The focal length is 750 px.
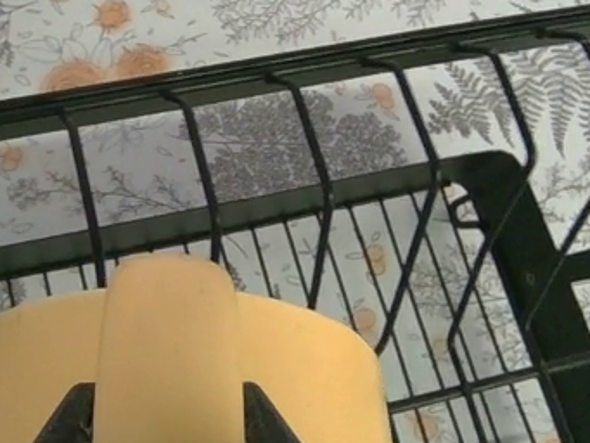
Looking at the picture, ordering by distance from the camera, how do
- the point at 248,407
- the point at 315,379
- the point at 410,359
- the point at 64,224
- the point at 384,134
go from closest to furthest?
the point at 248,407, the point at 315,379, the point at 64,224, the point at 410,359, the point at 384,134

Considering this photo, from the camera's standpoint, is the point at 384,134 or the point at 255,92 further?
the point at 384,134

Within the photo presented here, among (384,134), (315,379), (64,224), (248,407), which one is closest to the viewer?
(248,407)

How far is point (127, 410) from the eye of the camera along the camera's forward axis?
0.071 meters

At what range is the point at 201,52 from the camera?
428 mm

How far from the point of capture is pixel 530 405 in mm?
428

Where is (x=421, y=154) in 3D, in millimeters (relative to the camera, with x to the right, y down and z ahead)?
(70, -39, 449)

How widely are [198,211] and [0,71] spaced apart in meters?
0.149

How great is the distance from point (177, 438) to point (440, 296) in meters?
0.368

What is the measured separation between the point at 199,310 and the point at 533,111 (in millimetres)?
432

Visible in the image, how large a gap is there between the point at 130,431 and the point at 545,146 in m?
0.436

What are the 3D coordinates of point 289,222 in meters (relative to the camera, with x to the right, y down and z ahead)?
(-0.005, 0.000, 0.411)

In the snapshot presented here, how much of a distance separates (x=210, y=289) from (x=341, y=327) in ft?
0.161

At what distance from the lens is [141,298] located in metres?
0.077

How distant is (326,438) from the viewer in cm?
11.3

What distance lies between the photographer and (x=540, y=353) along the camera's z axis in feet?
1.271

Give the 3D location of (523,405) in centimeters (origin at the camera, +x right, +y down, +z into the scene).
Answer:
(11.5, 9.4, 42.7)

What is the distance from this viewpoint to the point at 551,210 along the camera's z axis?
18.12 inches

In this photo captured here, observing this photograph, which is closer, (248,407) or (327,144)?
(248,407)

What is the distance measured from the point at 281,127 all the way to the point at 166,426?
367mm

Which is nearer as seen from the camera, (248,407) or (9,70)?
(248,407)

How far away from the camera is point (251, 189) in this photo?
1.363ft

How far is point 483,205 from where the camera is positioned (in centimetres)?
40.7
